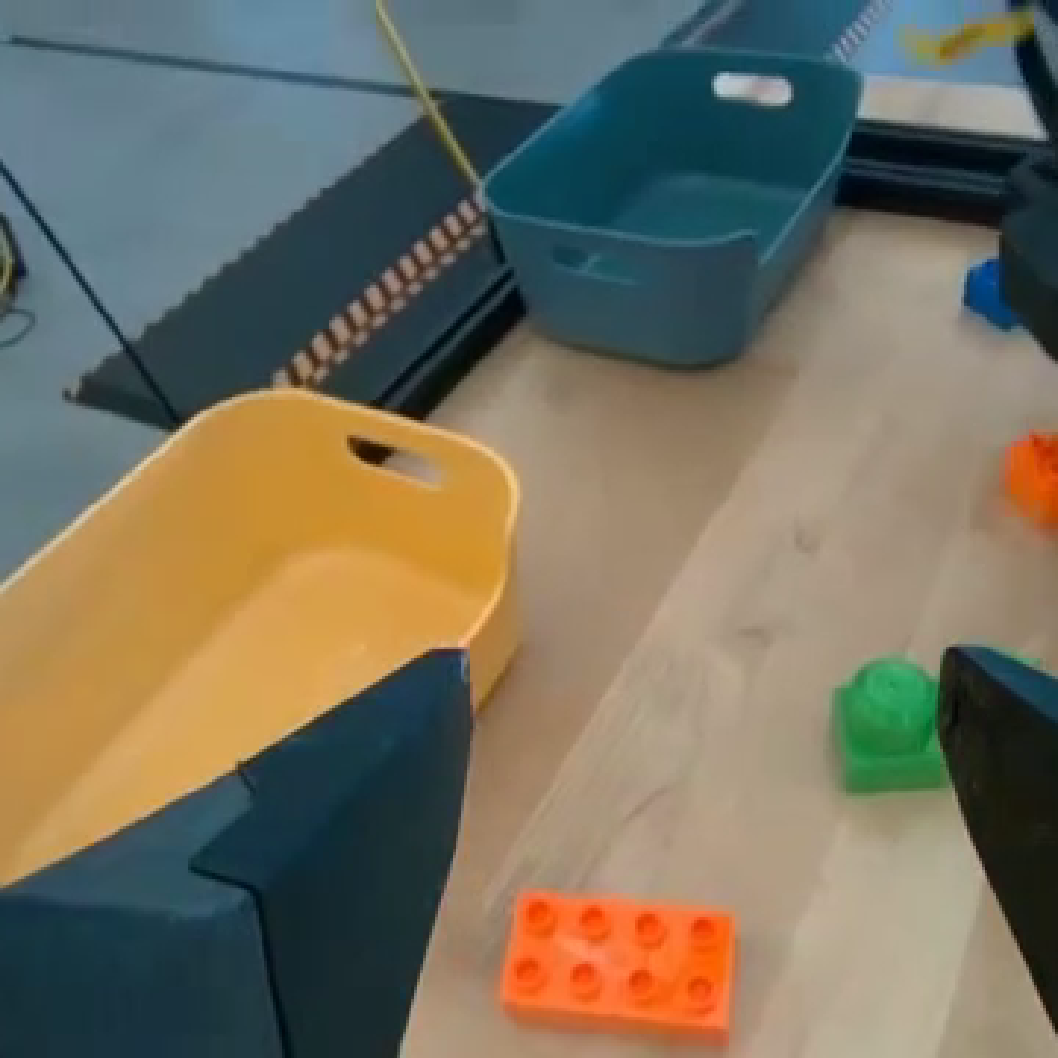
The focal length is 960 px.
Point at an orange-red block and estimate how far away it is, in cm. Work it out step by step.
Position in the image: (621, 965)
Edges: (510, 953), (729, 977)
Span in pixels = sqrt((729 - 510)^2 + (977 - 953)^2) = 220 px
Physical span ≈ 6.2 cm
Distance = focal length * physical span / span in pixels = 960 * 6.2 / 220 = 27.1 cm
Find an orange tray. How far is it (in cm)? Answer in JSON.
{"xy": [280, 562], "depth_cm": 39.6}
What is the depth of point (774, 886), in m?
0.29
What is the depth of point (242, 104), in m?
2.90
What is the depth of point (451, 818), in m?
0.10
